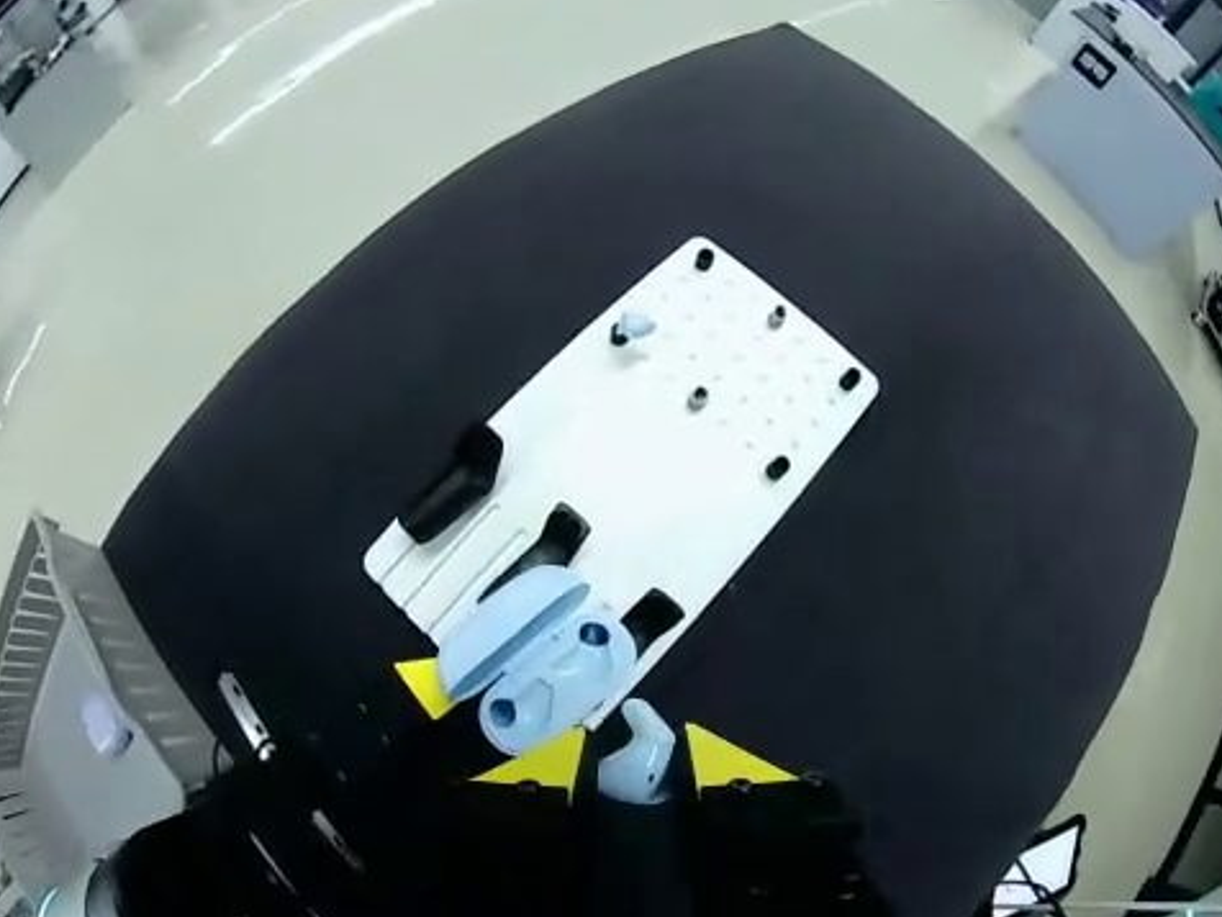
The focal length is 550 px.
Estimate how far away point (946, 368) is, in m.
0.333
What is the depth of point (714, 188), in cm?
34.0
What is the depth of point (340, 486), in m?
0.282
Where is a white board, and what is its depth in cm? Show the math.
Location: (666, 479)
Edges: (525, 389), (730, 579)
Apparent size = √((730 - 525)² + (579 - 389)²) = 280 px
Real size ≈ 15.8 cm
Depth = focal length × real size / apparent size = 550 × 15.8 / 280 = 31.0 cm
